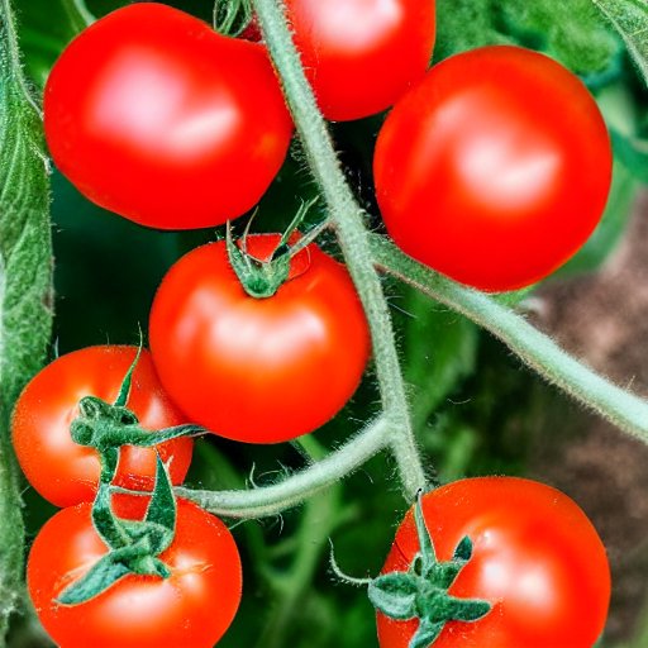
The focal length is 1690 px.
how wide is the ripe red tomato at (494, 168), more than 9 cm? Write 1 for yes and 0 for no.
0
How far does the ripe red tomato at (494, 168) lie from the point of view of this shot? Report lengths in centimetres. Leave out the unit.
44.5
